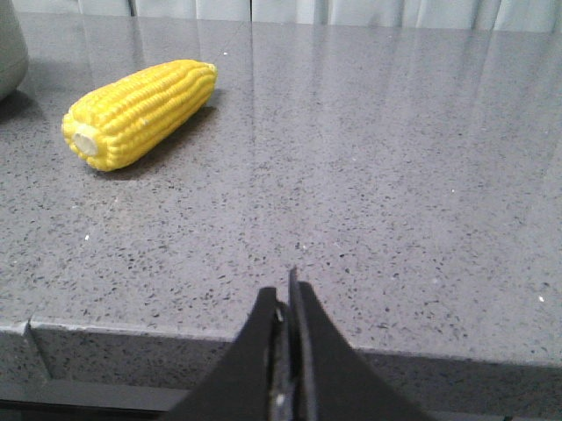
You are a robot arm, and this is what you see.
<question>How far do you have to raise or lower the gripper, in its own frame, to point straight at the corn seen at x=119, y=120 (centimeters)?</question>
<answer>Shift 2.3 centimeters up.</answer>
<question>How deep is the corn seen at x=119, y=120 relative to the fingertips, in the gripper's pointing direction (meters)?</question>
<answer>About 0.168 meters, forward only.</answer>
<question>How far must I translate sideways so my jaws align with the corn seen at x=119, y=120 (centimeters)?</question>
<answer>10.1 centimeters to the left, approximately.</answer>
